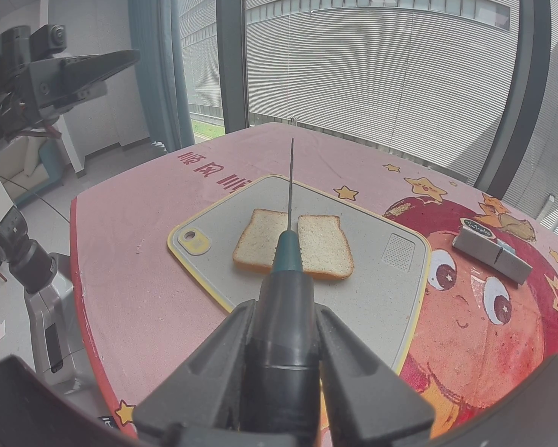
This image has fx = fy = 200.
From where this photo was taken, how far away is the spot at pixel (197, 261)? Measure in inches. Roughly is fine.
7

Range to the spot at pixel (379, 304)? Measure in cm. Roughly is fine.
15

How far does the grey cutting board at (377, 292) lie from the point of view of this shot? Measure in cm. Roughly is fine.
16

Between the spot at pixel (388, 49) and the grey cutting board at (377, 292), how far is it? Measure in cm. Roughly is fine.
89

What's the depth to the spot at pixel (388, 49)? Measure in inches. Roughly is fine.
21

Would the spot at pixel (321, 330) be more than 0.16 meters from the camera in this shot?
no

